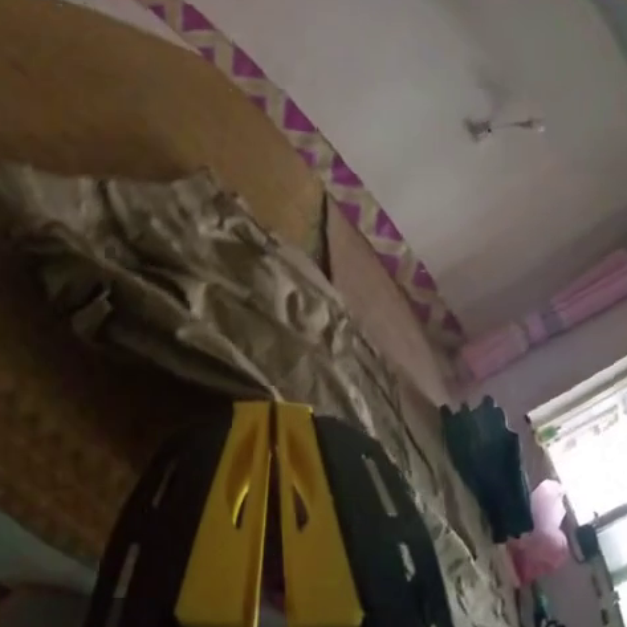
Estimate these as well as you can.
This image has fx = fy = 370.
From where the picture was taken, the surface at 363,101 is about 1.94 m away.
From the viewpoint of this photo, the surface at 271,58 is 1.80 m away.
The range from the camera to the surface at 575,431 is 1.95 m.
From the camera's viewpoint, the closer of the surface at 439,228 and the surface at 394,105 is the surface at 394,105.
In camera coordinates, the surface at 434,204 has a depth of 2.23 m.
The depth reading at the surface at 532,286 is 2.44 m.
